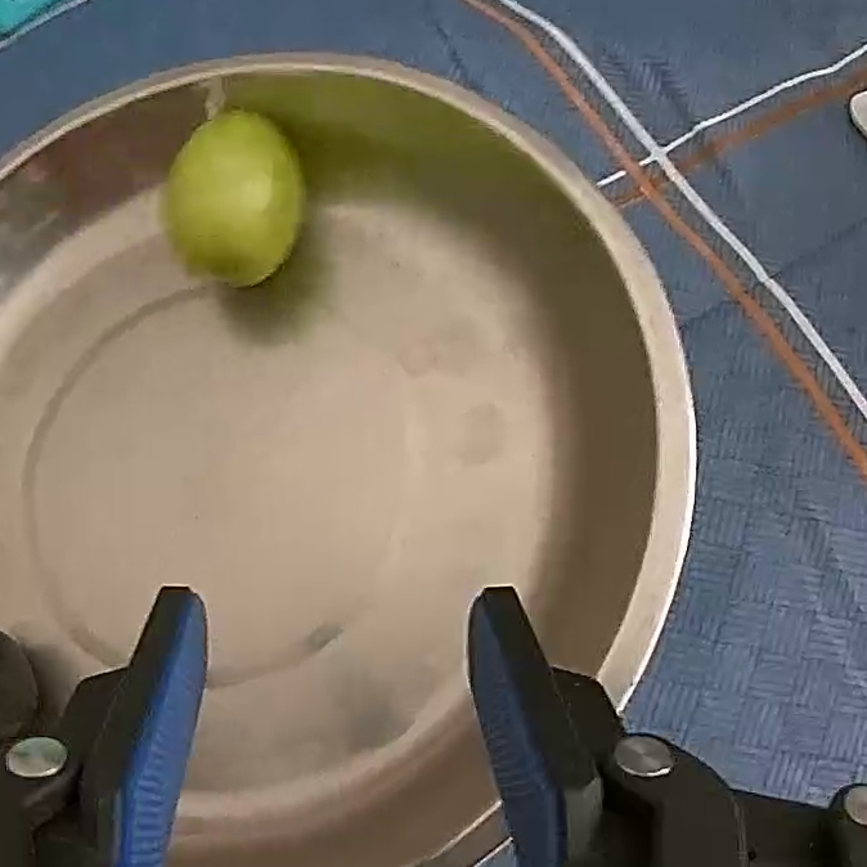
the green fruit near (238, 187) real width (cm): 4
